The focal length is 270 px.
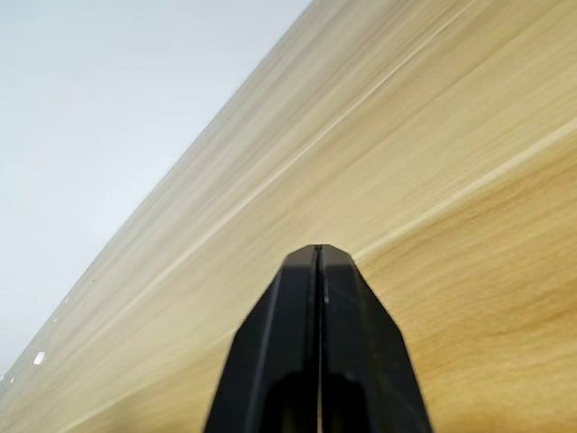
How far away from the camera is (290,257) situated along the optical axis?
81 millimetres

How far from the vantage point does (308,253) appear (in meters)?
0.08

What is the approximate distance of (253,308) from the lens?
6.8 centimetres
